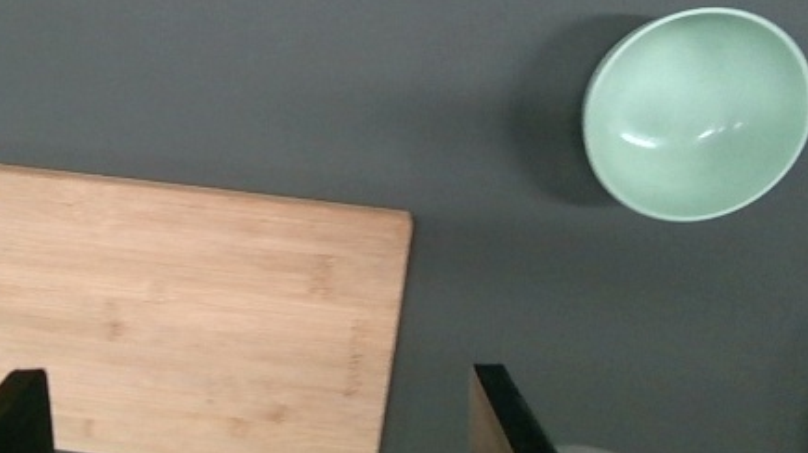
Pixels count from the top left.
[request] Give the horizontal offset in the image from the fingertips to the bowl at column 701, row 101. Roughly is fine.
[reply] 27 cm to the right, more or less.
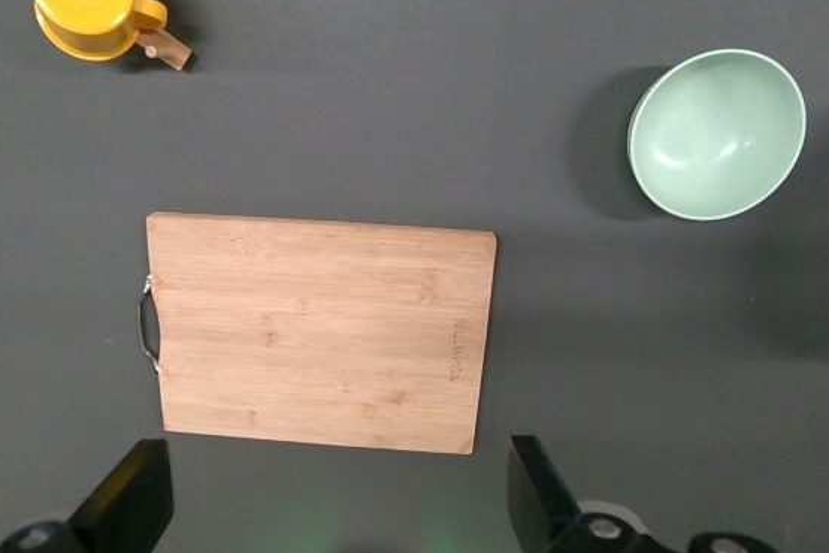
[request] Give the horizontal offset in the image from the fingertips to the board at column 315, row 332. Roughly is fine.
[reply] 5 cm to the left, more or less.
